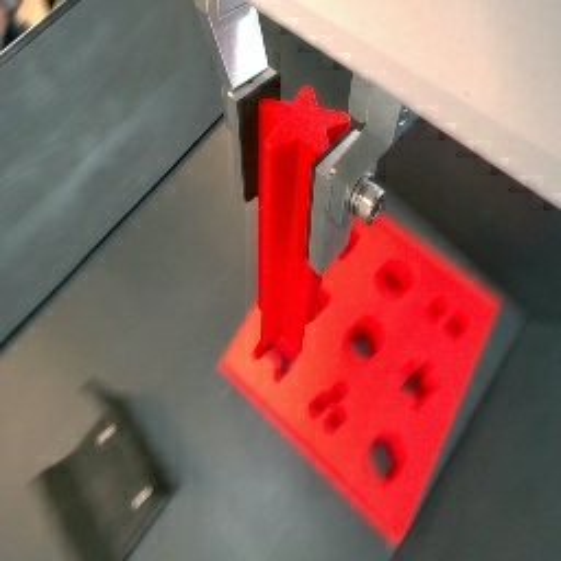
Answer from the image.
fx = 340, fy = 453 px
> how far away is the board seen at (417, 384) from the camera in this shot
391 millimetres
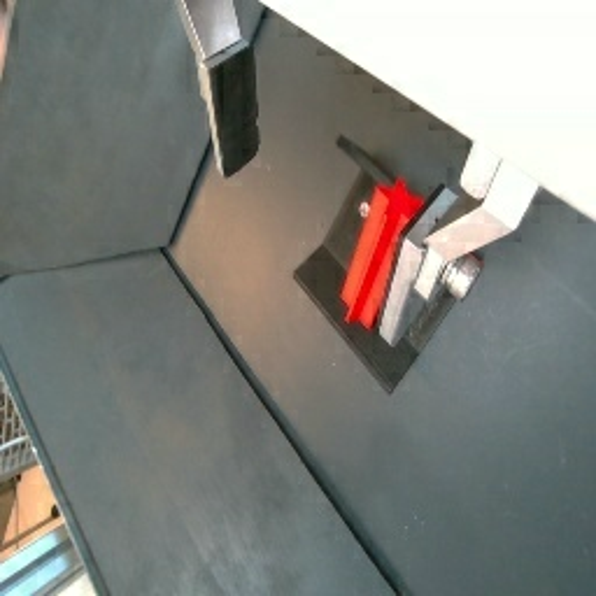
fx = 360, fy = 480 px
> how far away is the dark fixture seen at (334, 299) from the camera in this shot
334 millimetres
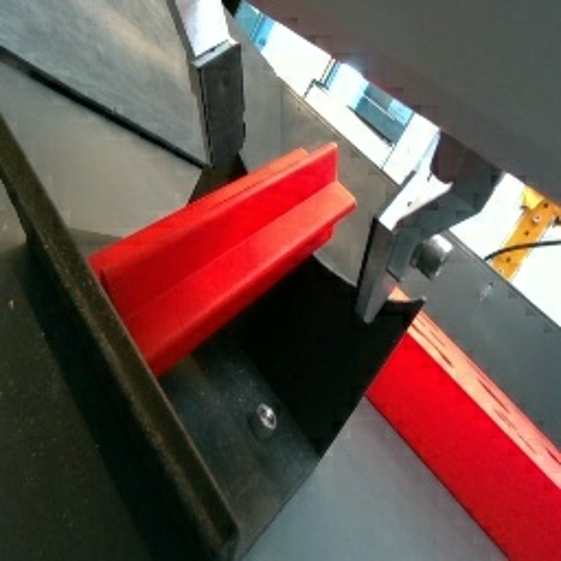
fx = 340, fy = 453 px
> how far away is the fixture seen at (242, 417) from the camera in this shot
135 millimetres
